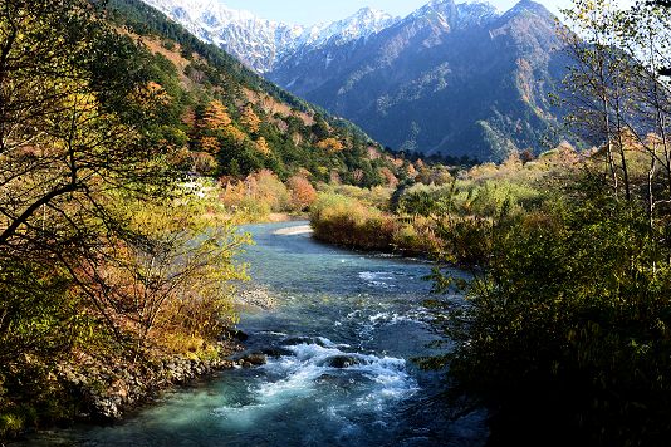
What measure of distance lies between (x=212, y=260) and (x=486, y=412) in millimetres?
6319

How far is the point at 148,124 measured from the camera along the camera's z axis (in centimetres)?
605

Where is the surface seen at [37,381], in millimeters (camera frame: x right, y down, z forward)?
(-5190, 2737, 8403)

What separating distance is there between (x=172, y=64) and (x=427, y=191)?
48.3 meters

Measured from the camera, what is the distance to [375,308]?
17.3 meters

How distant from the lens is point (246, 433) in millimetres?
8581

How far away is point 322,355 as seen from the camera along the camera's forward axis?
12413mm

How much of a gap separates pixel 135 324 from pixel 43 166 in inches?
221

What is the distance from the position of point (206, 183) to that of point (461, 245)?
4717 millimetres

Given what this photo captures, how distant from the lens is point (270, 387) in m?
10.6

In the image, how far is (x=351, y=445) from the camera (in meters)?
8.32

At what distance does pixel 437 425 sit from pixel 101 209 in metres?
6.75

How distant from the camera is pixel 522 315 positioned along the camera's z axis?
7366 millimetres

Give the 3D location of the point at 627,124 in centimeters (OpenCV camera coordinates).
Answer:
(836, -283, 1386)

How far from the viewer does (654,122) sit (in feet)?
46.0

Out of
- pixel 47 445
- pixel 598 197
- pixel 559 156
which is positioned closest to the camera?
pixel 47 445

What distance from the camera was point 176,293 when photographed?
11421 mm

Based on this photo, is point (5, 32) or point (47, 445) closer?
point (5, 32)

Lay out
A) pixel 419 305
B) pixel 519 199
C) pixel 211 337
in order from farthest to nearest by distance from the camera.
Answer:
pixel 519 199, pixel 419 305, pixel 211 337

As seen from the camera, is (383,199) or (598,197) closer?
(598,197)

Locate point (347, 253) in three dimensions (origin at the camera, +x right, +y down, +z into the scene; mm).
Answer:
(773, 1932, 31902)

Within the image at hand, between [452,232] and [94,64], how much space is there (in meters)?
5.89
